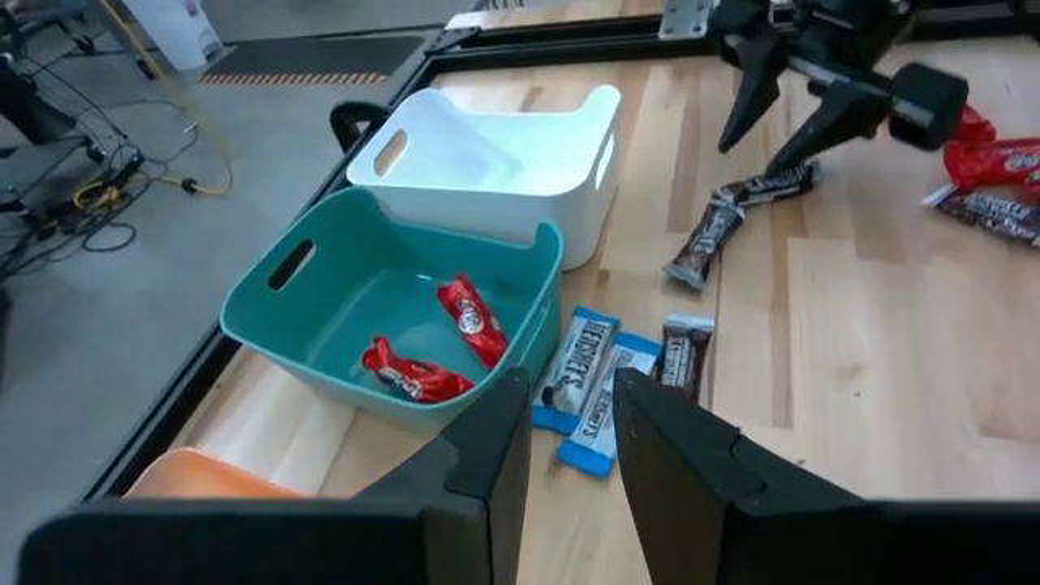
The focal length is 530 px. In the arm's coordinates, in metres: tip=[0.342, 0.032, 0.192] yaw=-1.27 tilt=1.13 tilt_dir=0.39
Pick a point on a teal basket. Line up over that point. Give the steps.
Teal basket: pixel (267, 309)
Spot straight below the gripper: below the picture
Error right in the picture ~ -0.217 m
Error up in the picture ~ 0.185 m
Picture right, in the arm's axes = (cos(yaw), sin(yaw)) = (cos(-1.27), sin(-1.27)) = (0.296, -0.955)
Picture up, in the arm's axes = (-sin(yaw), cos(yaw)) = (0.955, 0.296)
Move = error right * picture right + error up * picture up = -0.217 * (0.296, -0.955) + 0.185 * (0.955, 0.296) = (0.112, 0.262) m
New position = tip + move = (0.342, 0.032) + (0.112, 0.262) = (0.454, 0.294) m
Distance to move = sqrt(0.112**2 + 0.262**2) = 0.285 m
Lined up to begin with (within 0.02 m)? 0.285 >= 0.02, so no
